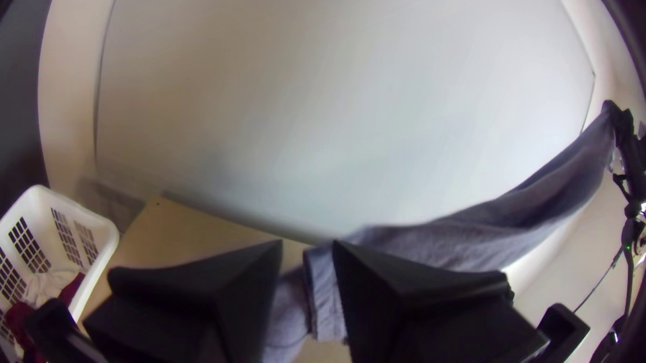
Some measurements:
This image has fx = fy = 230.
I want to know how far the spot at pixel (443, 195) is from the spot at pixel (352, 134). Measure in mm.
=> 365 millimetres
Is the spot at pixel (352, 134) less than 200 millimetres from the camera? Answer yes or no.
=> no
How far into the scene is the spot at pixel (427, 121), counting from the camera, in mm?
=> 519 millimetres
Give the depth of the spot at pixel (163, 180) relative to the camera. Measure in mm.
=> 597 millimetres
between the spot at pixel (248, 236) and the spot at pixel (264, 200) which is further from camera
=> the spot at pixel (264, 200)
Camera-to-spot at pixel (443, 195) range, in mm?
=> 639 millimetres
